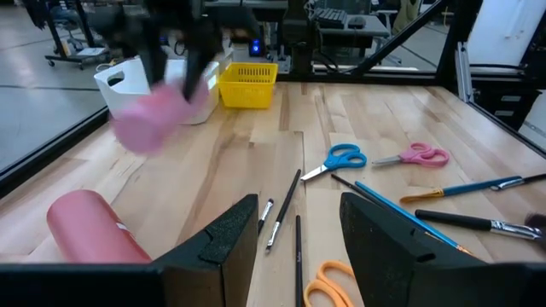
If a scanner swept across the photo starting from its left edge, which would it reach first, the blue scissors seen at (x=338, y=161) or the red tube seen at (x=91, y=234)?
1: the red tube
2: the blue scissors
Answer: 1
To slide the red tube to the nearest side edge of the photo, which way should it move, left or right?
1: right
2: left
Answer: 2
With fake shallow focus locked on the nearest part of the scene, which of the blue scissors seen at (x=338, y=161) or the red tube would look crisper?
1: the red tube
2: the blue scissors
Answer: 1
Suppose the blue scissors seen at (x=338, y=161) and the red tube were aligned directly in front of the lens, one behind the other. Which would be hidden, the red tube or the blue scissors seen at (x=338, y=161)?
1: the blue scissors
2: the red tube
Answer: 1
